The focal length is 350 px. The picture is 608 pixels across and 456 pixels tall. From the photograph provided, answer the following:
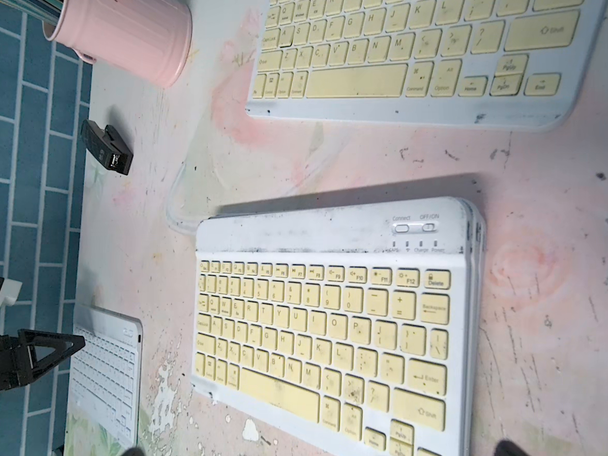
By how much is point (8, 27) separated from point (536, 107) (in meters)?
0.764

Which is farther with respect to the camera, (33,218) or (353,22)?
(33,218)

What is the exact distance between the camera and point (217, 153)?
1.190ft

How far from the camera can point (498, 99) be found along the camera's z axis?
0.190 metres

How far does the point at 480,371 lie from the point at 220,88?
1.086 ft

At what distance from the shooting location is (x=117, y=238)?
511mm

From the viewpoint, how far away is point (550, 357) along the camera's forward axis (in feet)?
0.529

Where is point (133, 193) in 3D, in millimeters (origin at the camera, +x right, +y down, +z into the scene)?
(-233, -41, 488)

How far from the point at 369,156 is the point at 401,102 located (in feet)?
0.120

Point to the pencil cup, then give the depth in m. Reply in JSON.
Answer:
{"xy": [131, 29], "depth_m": 0.374}

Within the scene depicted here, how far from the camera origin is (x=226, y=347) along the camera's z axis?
0.297 metres

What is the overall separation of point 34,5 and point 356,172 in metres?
0.356

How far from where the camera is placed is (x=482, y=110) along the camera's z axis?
0.637 feet

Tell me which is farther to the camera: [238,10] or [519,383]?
[238,10]

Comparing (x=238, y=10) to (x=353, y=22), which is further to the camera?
(x=238, y=10)

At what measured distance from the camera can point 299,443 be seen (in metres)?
0.255

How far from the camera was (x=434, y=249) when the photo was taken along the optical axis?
0.187m

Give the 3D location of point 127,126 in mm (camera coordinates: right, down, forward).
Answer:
(-254, -134, 521)
